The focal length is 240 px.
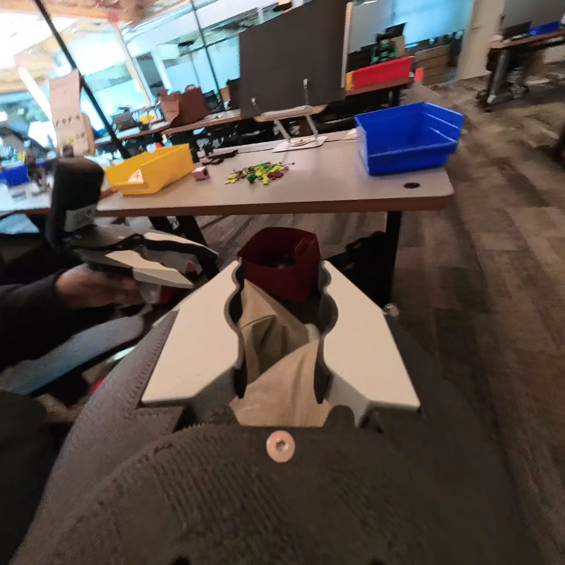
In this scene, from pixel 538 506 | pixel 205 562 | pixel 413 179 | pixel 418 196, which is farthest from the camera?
pixel 538 506

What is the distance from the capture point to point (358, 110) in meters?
2.00

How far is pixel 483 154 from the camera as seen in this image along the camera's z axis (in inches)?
91.52

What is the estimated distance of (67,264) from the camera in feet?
4.26

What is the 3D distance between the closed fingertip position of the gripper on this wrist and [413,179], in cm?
57.9

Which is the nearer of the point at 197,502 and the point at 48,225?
the point at 197,502

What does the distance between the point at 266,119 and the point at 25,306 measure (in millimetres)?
995

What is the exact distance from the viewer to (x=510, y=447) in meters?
0.71

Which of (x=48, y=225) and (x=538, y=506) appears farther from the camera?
(x=538, y=506)

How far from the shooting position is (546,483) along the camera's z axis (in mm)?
646

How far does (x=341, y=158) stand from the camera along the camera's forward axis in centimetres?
80.0

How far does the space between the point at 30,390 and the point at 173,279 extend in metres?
0.30

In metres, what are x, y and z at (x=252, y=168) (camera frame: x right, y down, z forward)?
(-0.110, -0.420, 0.871)

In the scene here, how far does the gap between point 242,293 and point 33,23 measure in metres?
8.30

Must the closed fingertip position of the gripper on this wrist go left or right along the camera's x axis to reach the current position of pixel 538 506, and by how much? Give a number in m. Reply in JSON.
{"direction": "right", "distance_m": 0.667}

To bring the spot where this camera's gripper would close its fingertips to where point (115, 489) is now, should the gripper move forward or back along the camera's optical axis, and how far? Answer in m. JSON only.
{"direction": "back", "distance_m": 0.109}

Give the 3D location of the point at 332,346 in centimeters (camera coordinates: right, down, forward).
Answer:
(1.7, 2.1, 7.8)

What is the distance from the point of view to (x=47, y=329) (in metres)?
0.32

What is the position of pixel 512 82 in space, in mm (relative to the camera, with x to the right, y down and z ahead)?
(3501, -3052, 3613)

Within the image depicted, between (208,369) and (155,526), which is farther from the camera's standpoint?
(208,369)

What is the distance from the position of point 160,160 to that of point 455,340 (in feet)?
4.55

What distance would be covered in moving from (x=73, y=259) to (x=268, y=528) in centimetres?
172.8

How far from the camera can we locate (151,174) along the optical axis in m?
0.88

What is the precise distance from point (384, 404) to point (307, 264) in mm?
1198

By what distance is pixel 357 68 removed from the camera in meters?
2.01

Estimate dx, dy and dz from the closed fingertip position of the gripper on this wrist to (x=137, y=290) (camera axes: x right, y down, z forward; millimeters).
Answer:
(-181, 24, 142)

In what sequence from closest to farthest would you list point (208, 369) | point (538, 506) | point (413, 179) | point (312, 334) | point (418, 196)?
point (208, 369), point (312, 334), point (418, 196), point (413, 179), point (538, 506)
